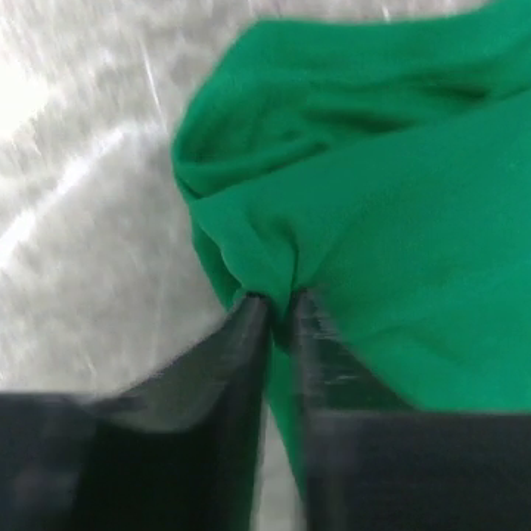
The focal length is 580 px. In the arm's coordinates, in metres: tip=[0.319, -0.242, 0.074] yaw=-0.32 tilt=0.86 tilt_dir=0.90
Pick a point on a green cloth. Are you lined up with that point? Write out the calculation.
Green cloth: at (511, 189)
Going straight down, the gripper lands at: (255, 283)
Offset right in the picture: about 0.087 m
Offset up in the picture: about 0.029 m
Picture right, in the arm's axes = (cos(yaw), sin(yaw)) = (cos(-0.32), sin(-0.32)) = (0.949, -0.315)
Picture up, in the arm's axes = (-sin(yaw), cos(yaw)) = (0.315, 0.949)
Move = offset right * picture right + offset up * picture up = 0.087 * (0.949, -0.315) + 0.029 * (0.315, 0.949) = (0.092, 0.000) m
Target = tip + move = (0.319, -0.242) + (0.092, 0.000) = (0.411, -0.242) m
Length of the move = sqrt(0.092^2 + 0.000^2) = 0.092 m
Lined up (within 0.02 m)? 0.092 >= 0.02, so no
